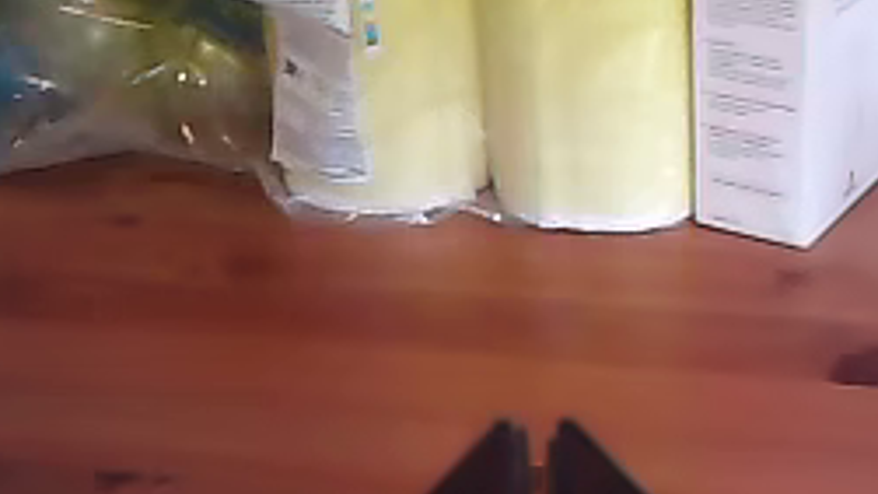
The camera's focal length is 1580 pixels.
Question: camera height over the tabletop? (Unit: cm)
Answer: about 31 cm

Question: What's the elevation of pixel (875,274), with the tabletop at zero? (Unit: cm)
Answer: about 0 cm

